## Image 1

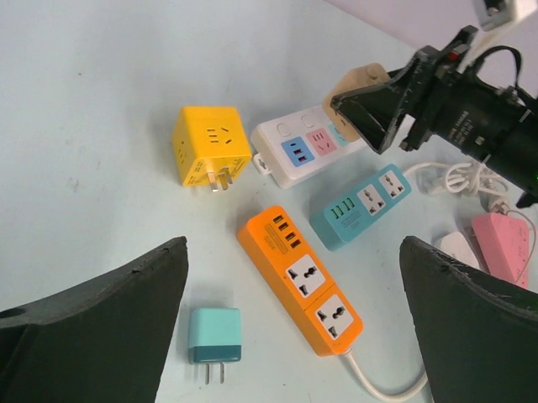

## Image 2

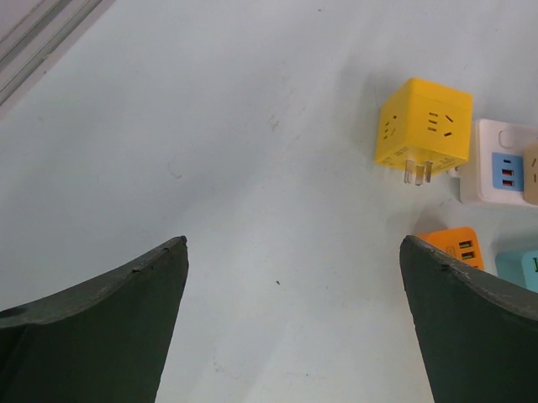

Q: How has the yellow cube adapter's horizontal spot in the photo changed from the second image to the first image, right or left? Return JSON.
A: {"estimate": "left"}
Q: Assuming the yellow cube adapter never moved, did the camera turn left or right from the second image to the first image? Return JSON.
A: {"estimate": "right"}
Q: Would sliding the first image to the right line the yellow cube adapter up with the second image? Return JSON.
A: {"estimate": "yes"}
